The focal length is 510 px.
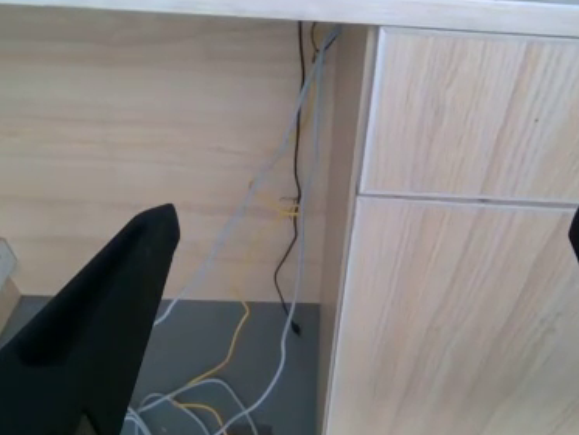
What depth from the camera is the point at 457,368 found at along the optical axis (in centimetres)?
51.9

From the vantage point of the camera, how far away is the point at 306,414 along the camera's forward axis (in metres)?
1.000

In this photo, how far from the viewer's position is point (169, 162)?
89.0cm

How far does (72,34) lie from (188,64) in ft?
0.522

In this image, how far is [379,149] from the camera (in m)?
0.341

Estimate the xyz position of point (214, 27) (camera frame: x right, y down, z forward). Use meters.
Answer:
(-0.099, -0.258, 0.716)

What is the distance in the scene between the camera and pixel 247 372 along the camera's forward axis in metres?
1.056

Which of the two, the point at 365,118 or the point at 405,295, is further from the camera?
the point at 405,295

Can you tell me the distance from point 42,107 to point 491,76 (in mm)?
737

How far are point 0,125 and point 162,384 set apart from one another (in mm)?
561

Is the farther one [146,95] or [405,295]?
[146,95]

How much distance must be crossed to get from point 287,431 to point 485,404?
0.516 m

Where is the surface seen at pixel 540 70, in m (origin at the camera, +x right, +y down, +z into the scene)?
(0.153, -0.089, 0.297)

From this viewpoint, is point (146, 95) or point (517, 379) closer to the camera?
point (517, 379)

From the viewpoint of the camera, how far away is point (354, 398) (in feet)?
1.848

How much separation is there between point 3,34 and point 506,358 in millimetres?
778

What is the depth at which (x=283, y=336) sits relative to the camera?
3.611 feet

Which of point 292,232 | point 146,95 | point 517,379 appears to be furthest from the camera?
point 292,232

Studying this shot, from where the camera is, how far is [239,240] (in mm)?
1019

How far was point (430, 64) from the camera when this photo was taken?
297mm

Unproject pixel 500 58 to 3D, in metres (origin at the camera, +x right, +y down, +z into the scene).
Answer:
(0.125, -0.094, 0.293)

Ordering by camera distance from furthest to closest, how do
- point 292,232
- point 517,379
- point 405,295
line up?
point 292,232 > point 517,379 > point 405,295

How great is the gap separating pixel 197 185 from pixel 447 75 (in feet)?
2.204
